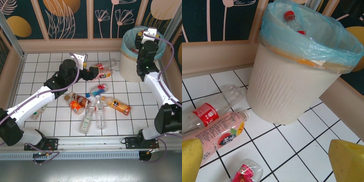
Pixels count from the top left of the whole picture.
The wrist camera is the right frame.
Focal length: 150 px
Query: Give the distance from the end effector fingertips to the pink bottle seen at (218, 131).
Result: around 28.9 centimeters
Query: How far should the end effector advance along its axis to be level with the ribbed cream bin seen at (287, 87)?
Result: around 27.3 centimeters
Query: left or right for the ribbed cream bin seen at (287, 87)
Result: right
